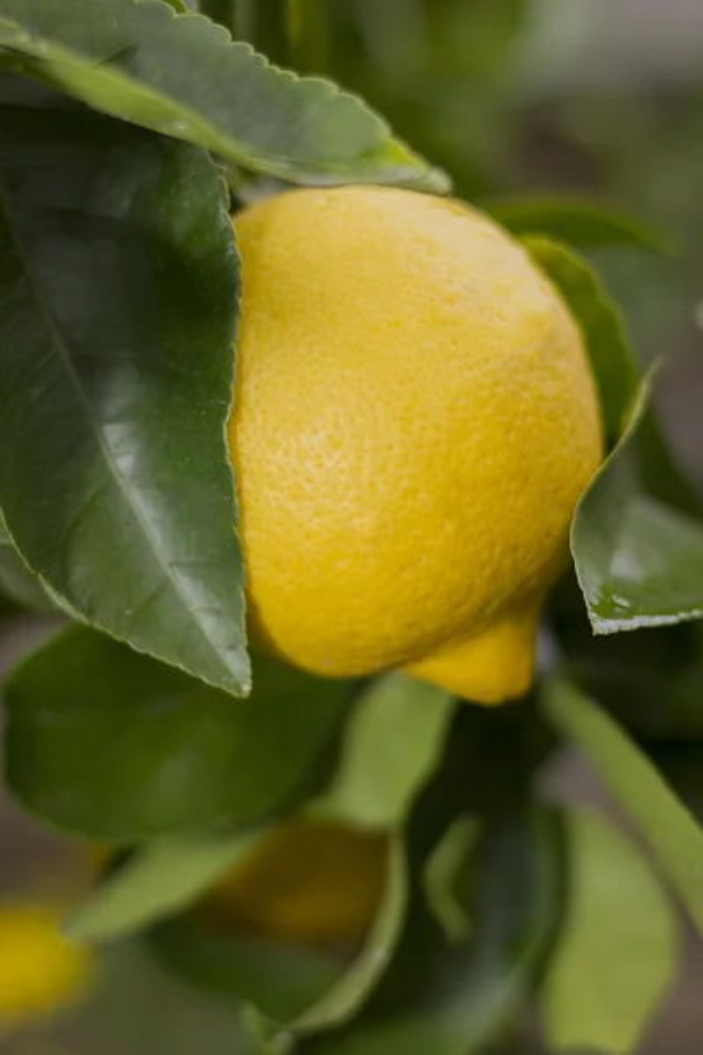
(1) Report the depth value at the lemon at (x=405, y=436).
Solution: Estimated at 11.0 in.
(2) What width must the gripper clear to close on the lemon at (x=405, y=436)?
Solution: 2.9 in or so.
